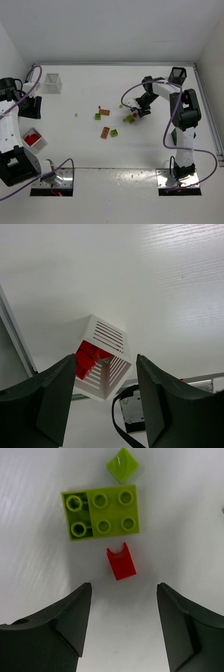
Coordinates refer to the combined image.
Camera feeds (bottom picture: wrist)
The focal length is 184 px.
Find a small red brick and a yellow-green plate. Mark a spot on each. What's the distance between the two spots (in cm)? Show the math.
Small red brick: at (121, 561), depth ≈ 13.3 cm
Yellow-green plate: at (101, 512), depth ≈ 11.6 cm
Offset across the image ≈ 3.4 cm
Depth offset = 13.3 - 11.6 = 1.7 cm
Straight-line distance = √(offset across the image² + depth offset²) = √(3.4² + 1.7²) = 3.8 cm
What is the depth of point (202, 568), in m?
0.155
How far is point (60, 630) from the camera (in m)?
0.081
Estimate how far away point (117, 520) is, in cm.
11.8
